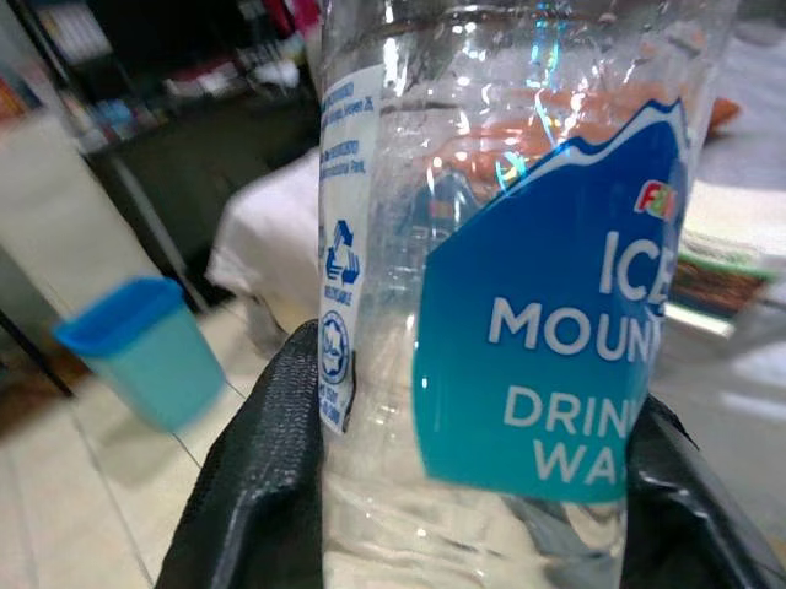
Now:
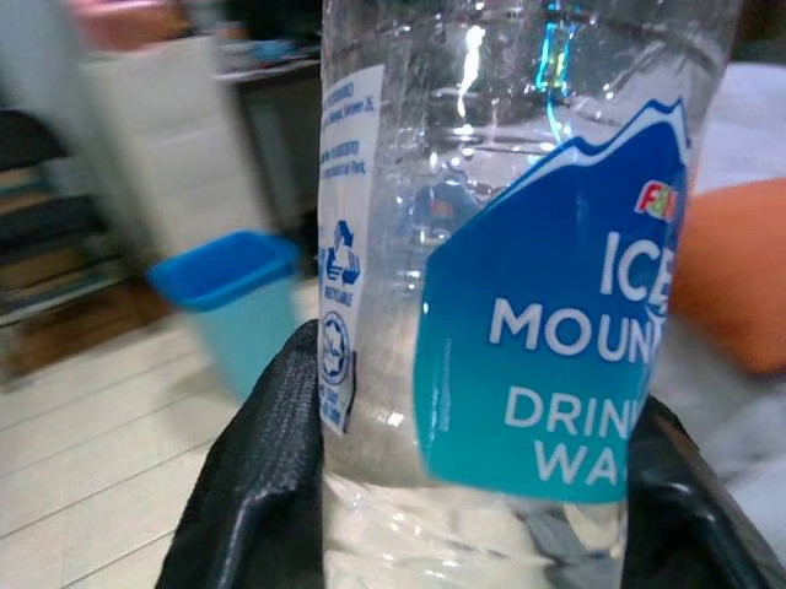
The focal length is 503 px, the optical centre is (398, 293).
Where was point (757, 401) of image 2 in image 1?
hidden
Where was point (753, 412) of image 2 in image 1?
hidden
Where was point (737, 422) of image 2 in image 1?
hidden
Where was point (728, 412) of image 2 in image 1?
hidden
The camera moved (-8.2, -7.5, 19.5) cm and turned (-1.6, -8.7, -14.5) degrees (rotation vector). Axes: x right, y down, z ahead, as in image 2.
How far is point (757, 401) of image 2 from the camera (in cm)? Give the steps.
Match in image 1: hidden, so can't triangulate
Depth ≈ 42.4 cm
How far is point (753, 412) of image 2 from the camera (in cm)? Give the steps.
Match in image 1: hidden, so can't triangulate
Depth ≈ 42.1 cm
